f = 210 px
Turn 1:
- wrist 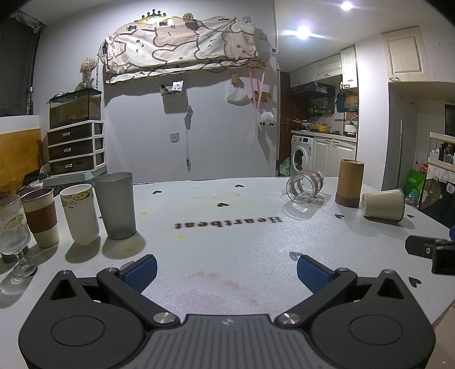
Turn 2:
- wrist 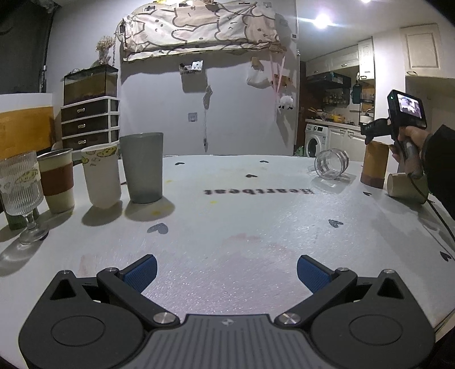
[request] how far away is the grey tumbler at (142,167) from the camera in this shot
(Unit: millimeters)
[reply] 310mm.
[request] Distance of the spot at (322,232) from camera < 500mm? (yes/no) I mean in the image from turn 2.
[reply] Yes.
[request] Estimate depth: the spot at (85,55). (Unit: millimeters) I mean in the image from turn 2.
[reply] 870mm.
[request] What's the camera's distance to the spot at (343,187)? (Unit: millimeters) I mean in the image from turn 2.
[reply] 440mm.
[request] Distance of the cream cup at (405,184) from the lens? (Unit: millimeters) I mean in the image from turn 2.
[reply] 360mm.
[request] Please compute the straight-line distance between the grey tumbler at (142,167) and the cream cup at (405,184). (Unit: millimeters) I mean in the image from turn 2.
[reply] 546mm.
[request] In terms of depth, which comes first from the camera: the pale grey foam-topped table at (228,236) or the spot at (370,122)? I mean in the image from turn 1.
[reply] The pale grey foam-topped table at (228,236).
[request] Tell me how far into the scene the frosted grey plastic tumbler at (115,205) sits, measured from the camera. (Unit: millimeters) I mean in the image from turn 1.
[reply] 326mm.
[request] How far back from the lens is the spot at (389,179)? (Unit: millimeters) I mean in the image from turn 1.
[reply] 1485mm.
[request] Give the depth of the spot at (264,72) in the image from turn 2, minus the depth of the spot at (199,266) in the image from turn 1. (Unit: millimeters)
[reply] 796mm.
